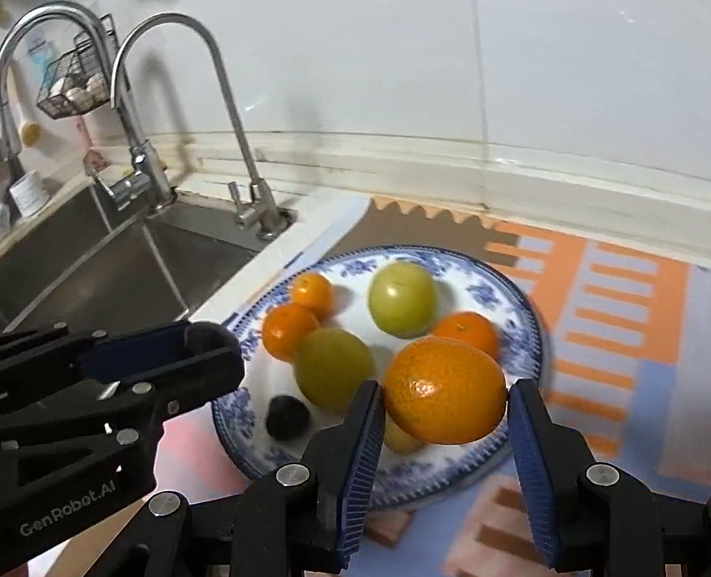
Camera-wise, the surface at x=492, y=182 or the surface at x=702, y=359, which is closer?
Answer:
surface at x=702, y=359
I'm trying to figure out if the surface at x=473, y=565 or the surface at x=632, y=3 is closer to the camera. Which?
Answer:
surface at x=473, y=565
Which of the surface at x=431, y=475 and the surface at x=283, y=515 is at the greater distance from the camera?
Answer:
surface at x=431, y=475
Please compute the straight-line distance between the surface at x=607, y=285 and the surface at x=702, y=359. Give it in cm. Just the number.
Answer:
9.2
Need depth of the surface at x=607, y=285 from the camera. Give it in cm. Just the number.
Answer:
28.2
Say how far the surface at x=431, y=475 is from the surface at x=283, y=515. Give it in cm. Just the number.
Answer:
15.8
